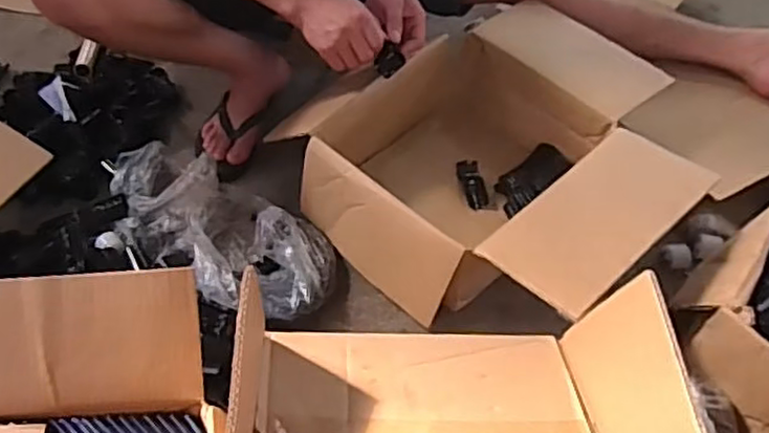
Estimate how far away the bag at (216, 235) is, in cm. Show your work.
Endpoints: (110, 181), (332, 293)
Real size ≈ 34.8 cm
Size in the image = √((332 − 110)² + (293 − 181)²) = 249 px
Focal length ≈ 690 px
Depth = focal length × real size / size in the image = 690 × 34.8 / 249 = 96.4 cm
